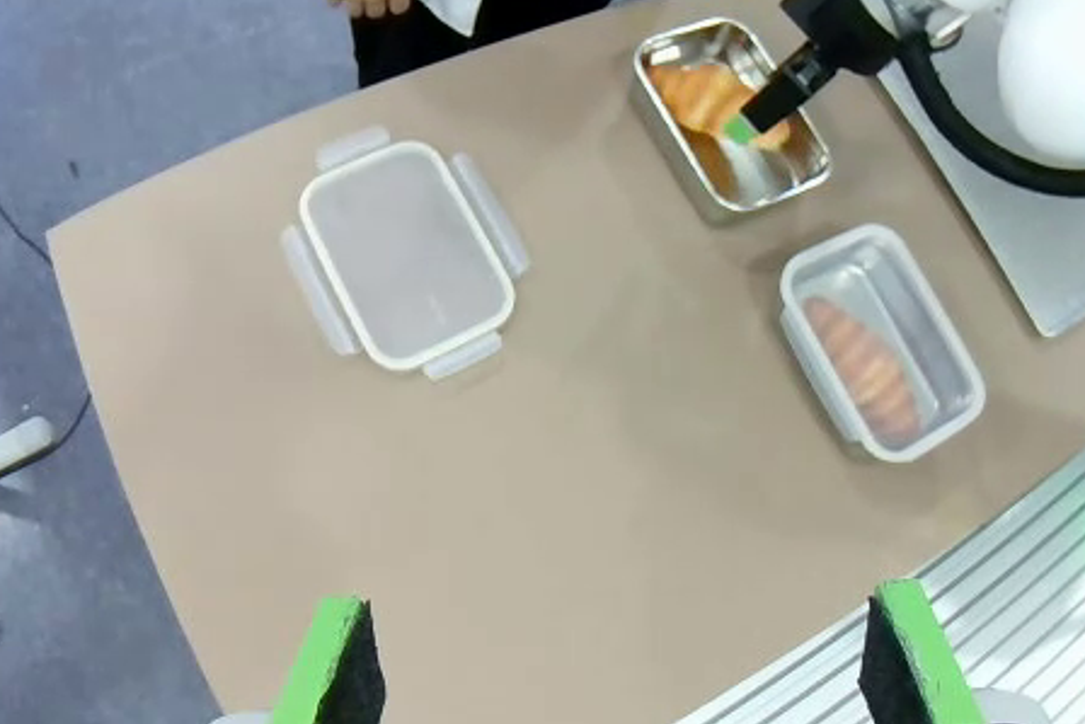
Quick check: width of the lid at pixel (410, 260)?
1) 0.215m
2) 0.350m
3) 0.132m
3
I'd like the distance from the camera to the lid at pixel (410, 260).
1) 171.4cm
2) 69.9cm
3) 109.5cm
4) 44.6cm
2
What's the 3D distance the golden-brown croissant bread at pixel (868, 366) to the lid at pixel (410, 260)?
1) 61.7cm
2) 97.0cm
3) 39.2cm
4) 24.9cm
3
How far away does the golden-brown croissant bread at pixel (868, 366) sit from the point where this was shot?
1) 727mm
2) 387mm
1
